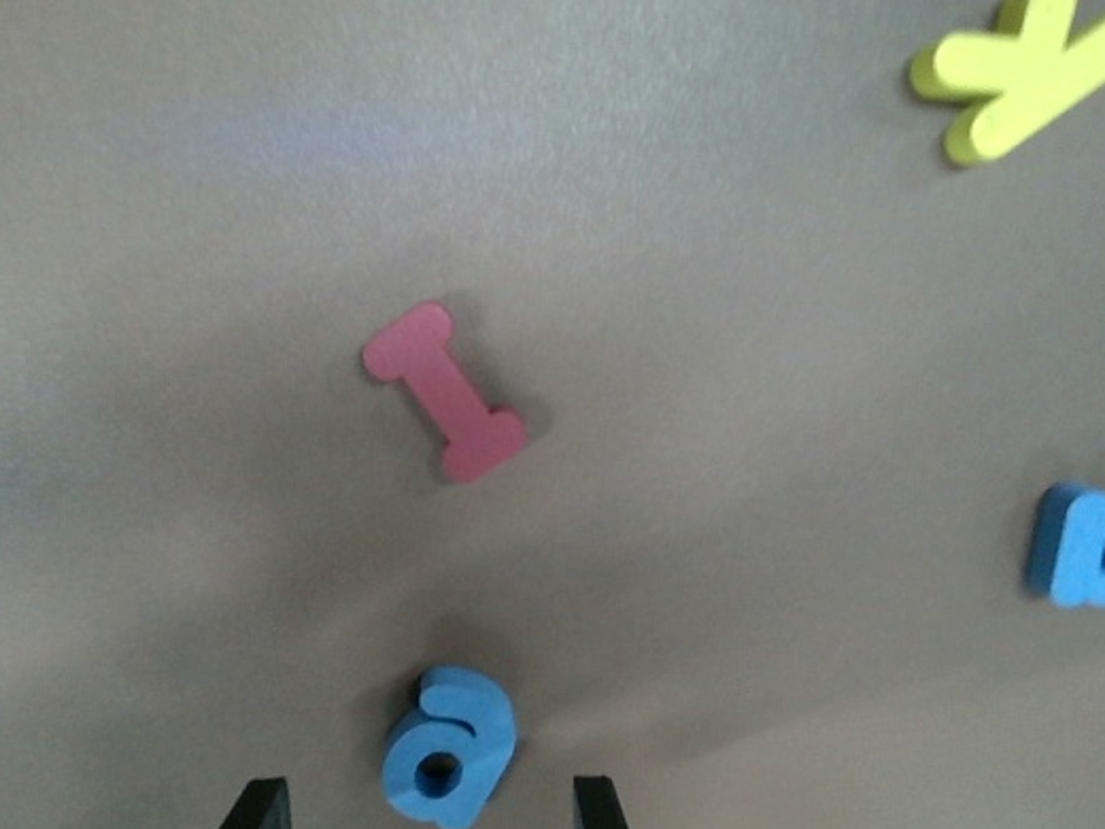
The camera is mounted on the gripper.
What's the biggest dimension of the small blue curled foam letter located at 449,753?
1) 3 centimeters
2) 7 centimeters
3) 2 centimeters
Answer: 1)
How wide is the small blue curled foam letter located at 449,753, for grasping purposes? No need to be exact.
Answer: 2 centimeters
